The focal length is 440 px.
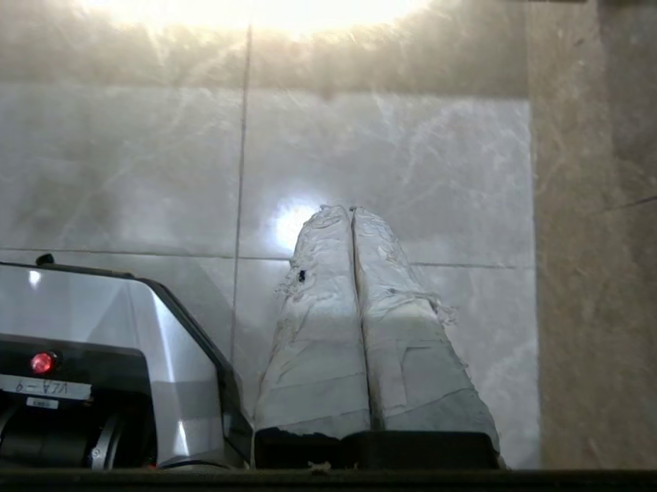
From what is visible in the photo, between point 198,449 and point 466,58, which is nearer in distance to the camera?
point 198,449

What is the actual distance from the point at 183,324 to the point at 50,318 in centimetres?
16.1

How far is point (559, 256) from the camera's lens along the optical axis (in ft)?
2.529

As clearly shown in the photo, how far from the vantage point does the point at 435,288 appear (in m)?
0.826

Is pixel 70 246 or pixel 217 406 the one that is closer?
pixel 217 406

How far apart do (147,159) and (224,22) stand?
0.312 meters

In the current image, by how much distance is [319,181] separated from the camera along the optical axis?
2.727 ft

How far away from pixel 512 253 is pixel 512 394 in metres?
0.258

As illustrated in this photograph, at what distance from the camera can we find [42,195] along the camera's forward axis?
2.583 ft

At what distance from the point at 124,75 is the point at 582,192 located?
0.842 meters

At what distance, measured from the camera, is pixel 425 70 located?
2.885 ft

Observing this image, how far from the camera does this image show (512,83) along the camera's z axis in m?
0.891

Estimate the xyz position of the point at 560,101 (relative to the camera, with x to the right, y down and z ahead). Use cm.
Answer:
(40.5, -25.4, 78.6)

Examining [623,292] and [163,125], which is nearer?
[623,292]

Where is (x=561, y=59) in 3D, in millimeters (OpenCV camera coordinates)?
(405, -326, 781)

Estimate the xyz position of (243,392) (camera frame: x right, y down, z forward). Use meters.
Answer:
(-0.154, 0.263, 0.782)

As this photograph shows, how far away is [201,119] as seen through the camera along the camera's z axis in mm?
829

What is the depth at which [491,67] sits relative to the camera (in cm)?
89.2

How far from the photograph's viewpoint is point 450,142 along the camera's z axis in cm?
86.2

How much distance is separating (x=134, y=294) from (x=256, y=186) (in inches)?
13.57

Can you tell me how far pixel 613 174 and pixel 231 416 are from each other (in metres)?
0.641
